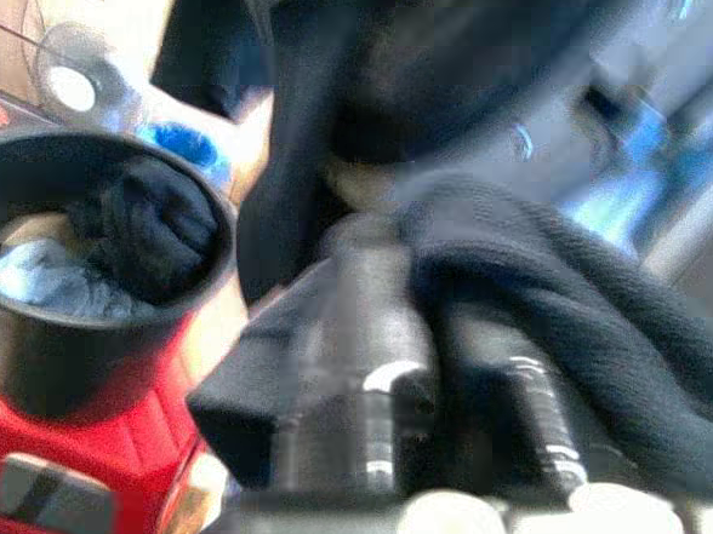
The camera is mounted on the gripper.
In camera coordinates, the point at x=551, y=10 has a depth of 18.7 cm.
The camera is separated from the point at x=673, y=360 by 6.7 cm.
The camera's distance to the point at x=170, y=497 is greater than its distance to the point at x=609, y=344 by 55.8 cm.
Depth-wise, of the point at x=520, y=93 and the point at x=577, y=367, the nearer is the point at x=577, y=367.
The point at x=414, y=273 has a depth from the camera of 7.0 cm.
